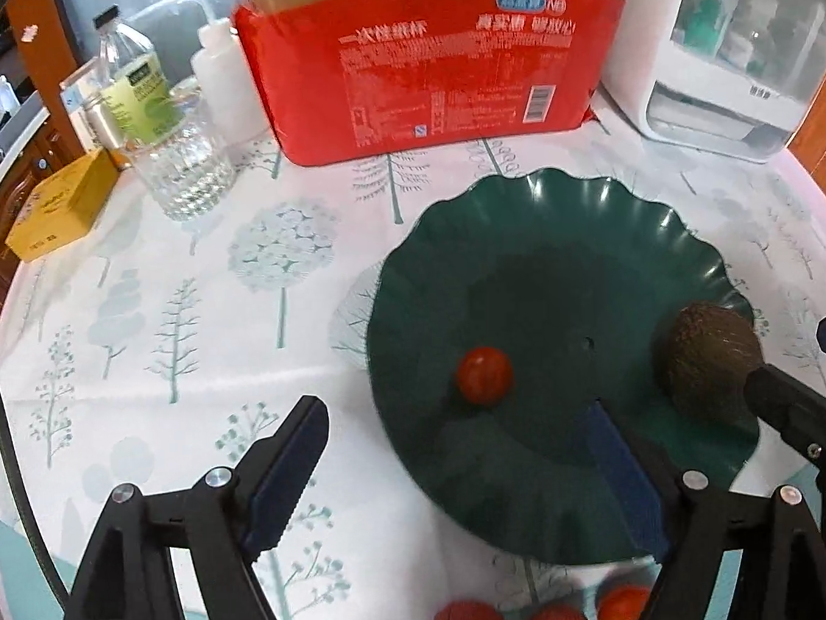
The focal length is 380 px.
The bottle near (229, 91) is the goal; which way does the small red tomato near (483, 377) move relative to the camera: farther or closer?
farther

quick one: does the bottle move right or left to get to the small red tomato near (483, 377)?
right

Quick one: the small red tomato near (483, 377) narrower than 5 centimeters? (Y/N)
Y

